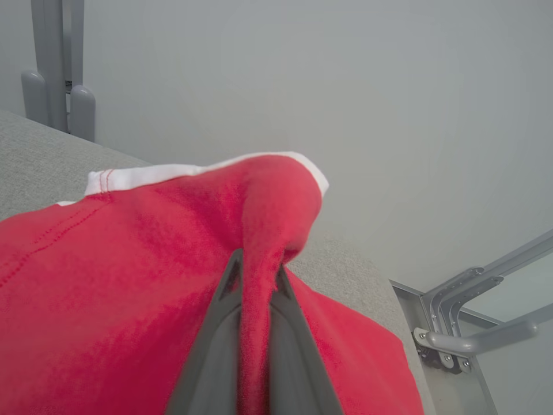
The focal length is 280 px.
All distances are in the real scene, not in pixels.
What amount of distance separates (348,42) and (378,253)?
0.444m

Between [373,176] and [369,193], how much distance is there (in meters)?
0.040

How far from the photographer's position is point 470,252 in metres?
0.651

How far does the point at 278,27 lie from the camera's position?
41.0 cm

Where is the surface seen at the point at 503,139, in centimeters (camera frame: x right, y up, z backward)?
(36.5, 11.0, -49.2)

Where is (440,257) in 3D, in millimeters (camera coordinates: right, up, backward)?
(372, -115, -667)

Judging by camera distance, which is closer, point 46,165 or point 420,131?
point 46,165

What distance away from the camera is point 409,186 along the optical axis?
0.558 metres

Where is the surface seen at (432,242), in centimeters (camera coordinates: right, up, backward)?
(33.7, -7.9, -64.2)

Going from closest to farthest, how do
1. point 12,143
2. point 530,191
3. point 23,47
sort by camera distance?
point 12,143 → point 23,47 → point 530,191

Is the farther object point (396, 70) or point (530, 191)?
point (530, 191)

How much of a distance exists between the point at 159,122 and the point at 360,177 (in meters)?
0.383

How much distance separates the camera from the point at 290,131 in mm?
502

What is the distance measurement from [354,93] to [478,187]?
300 mm

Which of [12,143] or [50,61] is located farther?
[50,61]

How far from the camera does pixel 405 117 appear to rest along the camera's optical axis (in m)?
0.479

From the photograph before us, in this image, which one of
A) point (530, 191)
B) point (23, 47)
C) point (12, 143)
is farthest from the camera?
point (530, 191)

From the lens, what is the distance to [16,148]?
20.6 cm

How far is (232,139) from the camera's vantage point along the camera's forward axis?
516 millimetres

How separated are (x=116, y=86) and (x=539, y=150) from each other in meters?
0.710

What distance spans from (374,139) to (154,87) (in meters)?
0.378

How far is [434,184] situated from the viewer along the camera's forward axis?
1.811 ft

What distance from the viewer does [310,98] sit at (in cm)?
46.7
